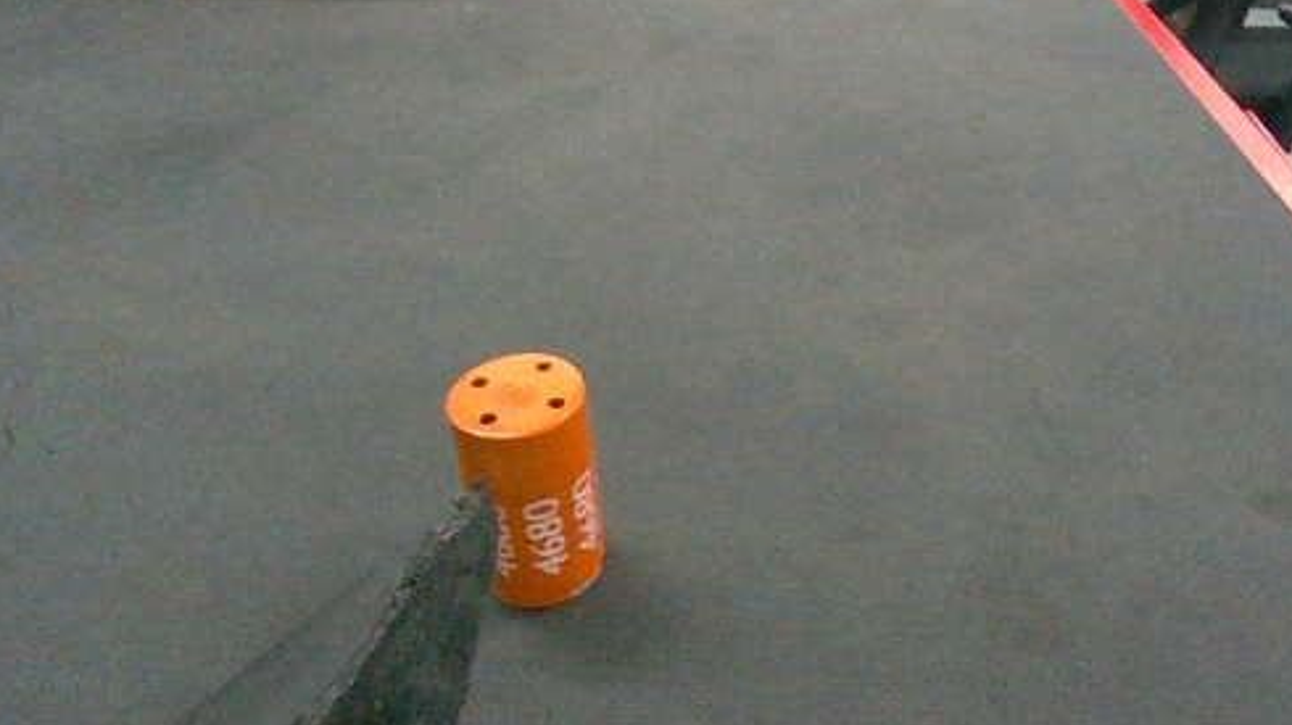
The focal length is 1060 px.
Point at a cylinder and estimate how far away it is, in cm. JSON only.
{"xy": [515, 407], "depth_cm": 34.1}
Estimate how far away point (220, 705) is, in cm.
7.3
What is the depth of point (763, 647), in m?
0.36
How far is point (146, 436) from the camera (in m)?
0.45
